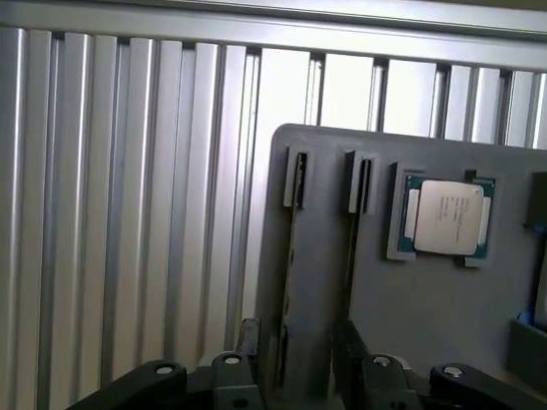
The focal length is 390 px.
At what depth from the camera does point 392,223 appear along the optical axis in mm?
232

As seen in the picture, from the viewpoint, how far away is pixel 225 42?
24.5 cm

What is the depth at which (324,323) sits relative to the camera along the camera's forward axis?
0.24 meters

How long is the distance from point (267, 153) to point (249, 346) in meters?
0.15

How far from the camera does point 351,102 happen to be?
24.7 cm

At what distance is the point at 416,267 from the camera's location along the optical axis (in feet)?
0.80

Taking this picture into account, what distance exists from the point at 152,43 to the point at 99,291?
6.24 inches

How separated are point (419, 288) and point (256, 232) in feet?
0.35

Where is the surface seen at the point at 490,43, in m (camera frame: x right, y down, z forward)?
(0.137, -0.102, 0.252)

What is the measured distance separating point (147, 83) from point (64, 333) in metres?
0.17

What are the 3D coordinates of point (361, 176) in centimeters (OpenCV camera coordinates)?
(4.9, -1.6, 21.8)

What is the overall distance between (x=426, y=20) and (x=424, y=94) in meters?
0.04

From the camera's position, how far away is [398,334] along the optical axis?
24.3 cm

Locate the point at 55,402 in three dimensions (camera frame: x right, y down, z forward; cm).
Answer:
(-14.0, 12.7, 24.3)

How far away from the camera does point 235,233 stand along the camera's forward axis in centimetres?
24.8

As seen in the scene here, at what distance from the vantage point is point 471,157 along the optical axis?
0.24 meters

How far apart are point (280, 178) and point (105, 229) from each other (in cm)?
11.5

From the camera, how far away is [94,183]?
0.24 metres
